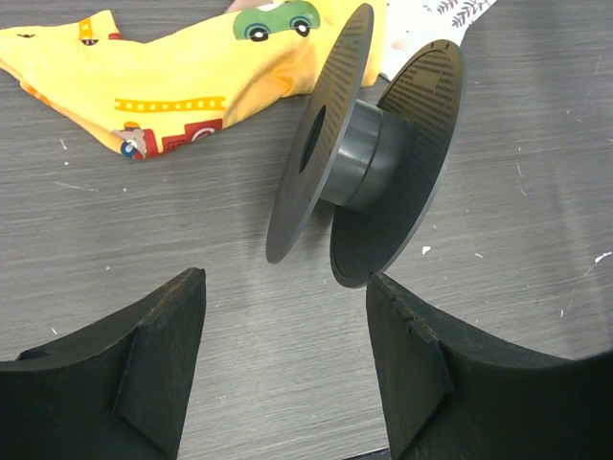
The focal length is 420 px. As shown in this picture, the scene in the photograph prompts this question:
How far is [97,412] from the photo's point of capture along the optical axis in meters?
0.065

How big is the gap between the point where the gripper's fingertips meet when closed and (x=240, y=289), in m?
0.255

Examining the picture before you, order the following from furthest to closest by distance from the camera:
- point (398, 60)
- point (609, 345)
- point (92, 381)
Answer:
point (609, 345) > point (398, 60) > point (92, 381)

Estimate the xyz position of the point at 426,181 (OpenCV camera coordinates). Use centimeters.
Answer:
(7.1, -2.9, 24.8)

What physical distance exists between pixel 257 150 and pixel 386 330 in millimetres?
321

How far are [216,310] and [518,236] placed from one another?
344mm

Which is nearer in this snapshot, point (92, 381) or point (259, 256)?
point (92, 381)

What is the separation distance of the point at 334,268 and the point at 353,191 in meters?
0.082

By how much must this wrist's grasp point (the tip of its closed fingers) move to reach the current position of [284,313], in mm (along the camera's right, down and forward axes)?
(-13, 63, 254)

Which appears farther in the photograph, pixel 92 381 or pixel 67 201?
pixel 67 201

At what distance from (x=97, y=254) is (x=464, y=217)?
37.7 cm

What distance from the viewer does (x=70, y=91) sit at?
13.46 inches

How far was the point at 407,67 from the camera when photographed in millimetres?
344

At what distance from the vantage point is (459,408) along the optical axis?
0.069 metres

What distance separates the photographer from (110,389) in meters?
0.070

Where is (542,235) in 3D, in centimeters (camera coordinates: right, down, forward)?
(27.2, 0.6, 48.6)

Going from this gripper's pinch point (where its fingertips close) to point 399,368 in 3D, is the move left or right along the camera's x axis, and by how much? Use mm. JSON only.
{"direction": "right", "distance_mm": 32}

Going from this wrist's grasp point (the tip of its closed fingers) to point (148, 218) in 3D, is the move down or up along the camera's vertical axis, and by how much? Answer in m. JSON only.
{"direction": "up", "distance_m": 0.029}

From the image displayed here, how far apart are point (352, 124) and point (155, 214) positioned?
20.5 cm

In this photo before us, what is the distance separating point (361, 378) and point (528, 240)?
0.249m

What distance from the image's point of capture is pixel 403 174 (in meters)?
0.280

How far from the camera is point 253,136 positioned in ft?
1.350

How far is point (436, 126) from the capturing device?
25.9 centimetres

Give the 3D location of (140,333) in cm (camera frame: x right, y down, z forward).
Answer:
(-3.6, 2.2, 8.7)

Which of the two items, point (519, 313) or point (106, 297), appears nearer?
point (106, 297)

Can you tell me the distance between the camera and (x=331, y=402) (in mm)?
407

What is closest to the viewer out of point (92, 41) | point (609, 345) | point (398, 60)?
point (92, 41)
